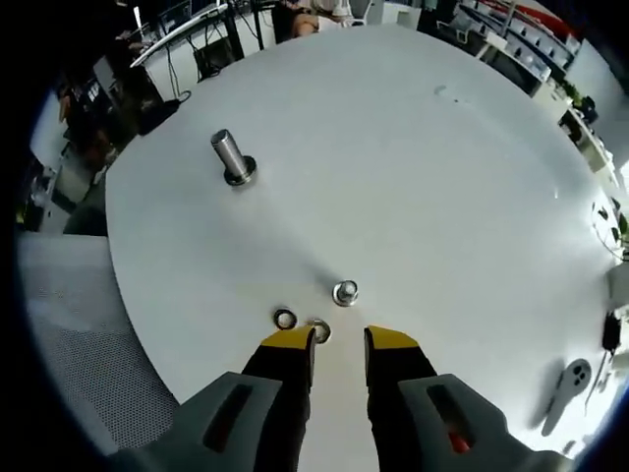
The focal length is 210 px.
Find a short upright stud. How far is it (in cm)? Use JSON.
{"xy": [345, 293], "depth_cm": 15.6}
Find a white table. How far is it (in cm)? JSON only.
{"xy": [413, 177], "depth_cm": 19.5}
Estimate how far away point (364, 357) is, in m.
0.14
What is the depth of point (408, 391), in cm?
4.8
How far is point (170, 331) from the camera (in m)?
0.14
